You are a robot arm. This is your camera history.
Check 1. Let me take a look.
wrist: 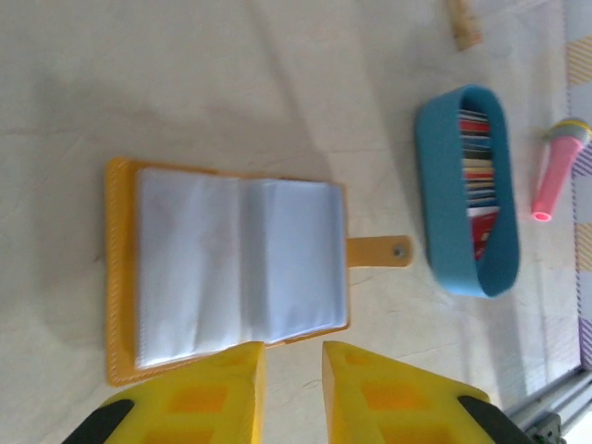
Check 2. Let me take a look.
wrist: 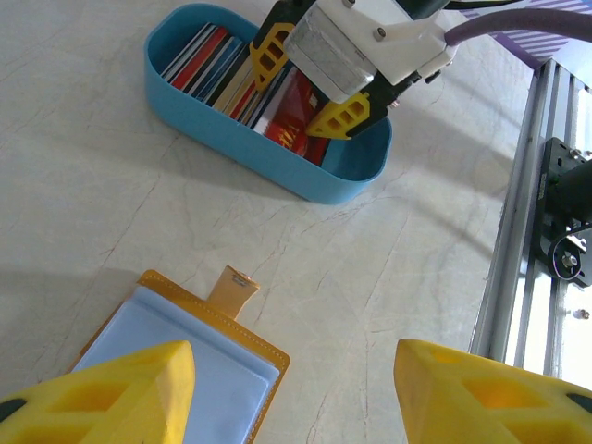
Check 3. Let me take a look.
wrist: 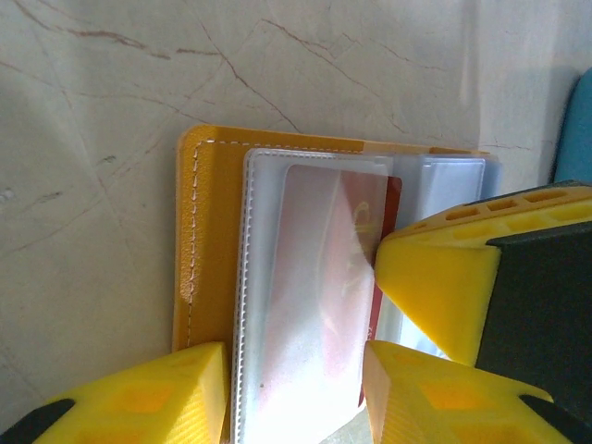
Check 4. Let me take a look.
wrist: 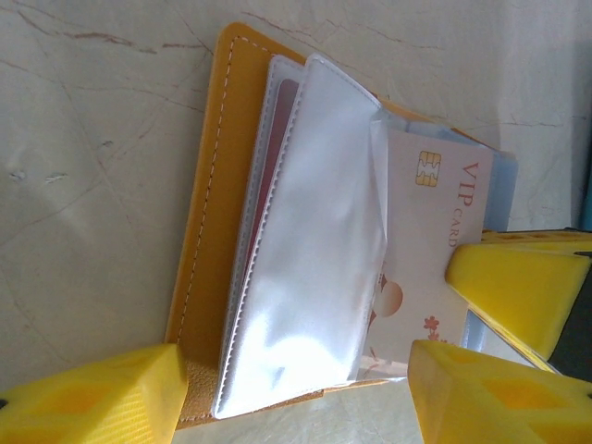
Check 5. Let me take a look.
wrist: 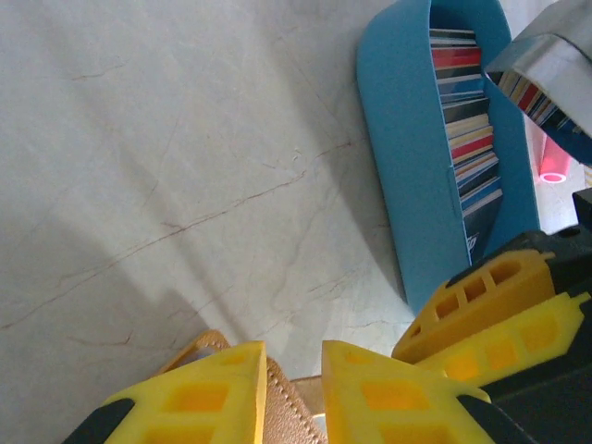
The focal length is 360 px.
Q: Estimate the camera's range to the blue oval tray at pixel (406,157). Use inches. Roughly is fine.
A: 7 inches
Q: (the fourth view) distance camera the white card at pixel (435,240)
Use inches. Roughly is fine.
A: 5 inches
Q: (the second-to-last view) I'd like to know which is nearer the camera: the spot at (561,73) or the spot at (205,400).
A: the spot at (205,400)
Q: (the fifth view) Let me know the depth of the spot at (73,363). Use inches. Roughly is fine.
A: 4 inches
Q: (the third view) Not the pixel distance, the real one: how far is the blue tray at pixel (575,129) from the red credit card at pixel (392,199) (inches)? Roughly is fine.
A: 9 inches
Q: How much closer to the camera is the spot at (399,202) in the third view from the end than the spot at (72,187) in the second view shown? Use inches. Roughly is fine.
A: 4 inches
